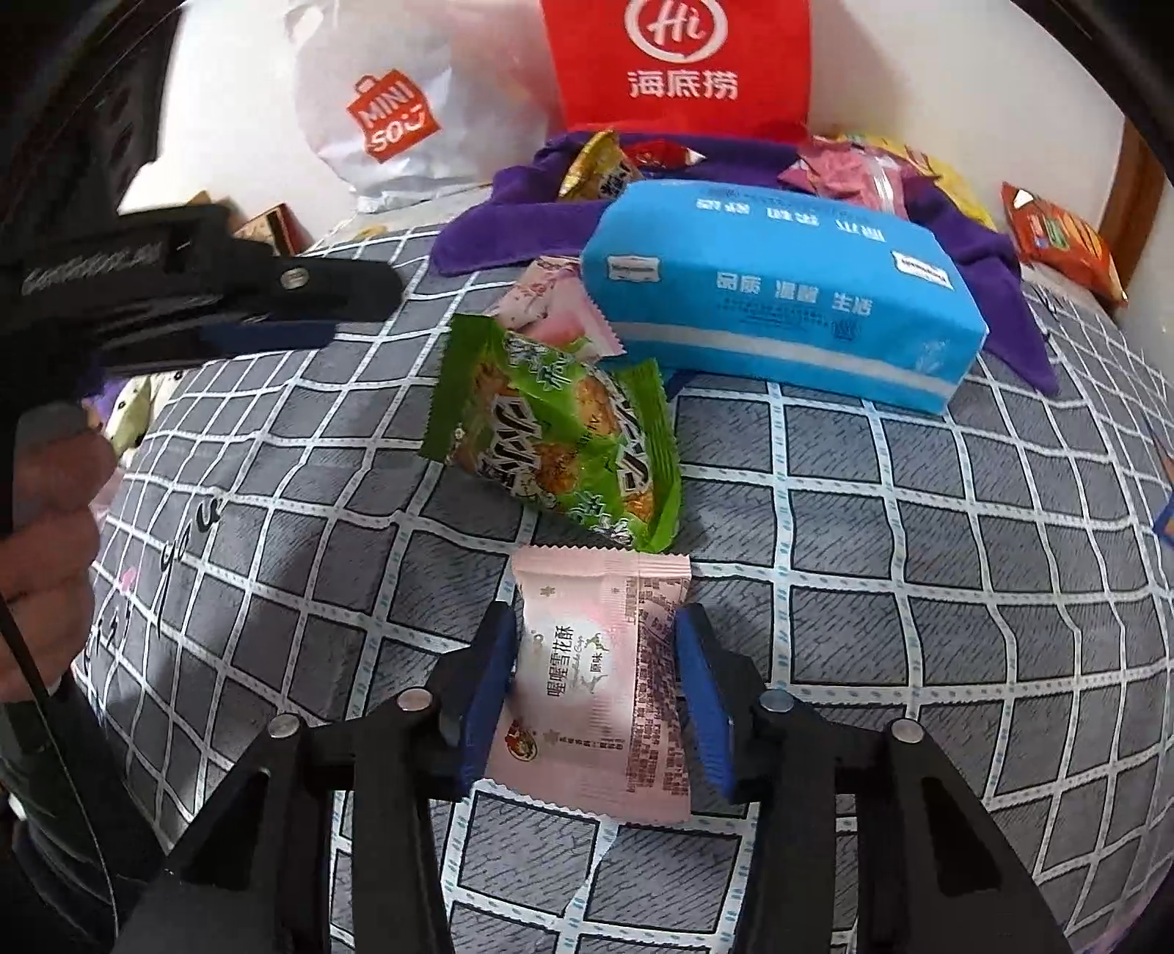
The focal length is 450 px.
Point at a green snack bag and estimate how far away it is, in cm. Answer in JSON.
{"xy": [566, 434], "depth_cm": 12.1}
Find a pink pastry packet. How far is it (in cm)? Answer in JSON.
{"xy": [602, 690], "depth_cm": 10.1}
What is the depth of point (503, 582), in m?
0.138
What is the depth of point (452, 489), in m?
0.162
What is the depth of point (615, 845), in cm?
9.5
